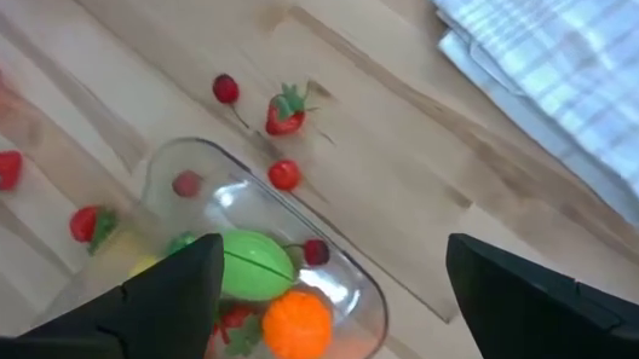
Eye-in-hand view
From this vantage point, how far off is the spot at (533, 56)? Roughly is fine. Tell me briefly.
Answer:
Maybe 12 inches.
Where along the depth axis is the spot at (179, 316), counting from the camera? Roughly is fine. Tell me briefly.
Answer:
Roughly 3 inches.
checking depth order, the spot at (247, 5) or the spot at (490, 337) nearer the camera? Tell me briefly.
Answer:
Closer: the spot at (490, 337)
